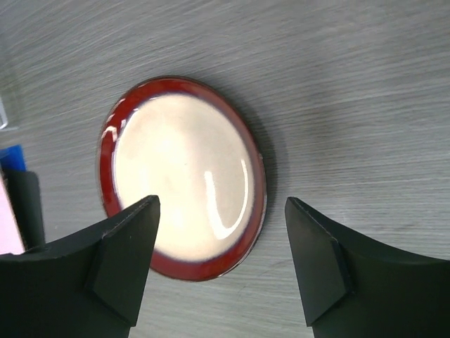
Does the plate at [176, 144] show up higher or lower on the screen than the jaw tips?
higher
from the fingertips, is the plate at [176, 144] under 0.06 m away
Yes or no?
no
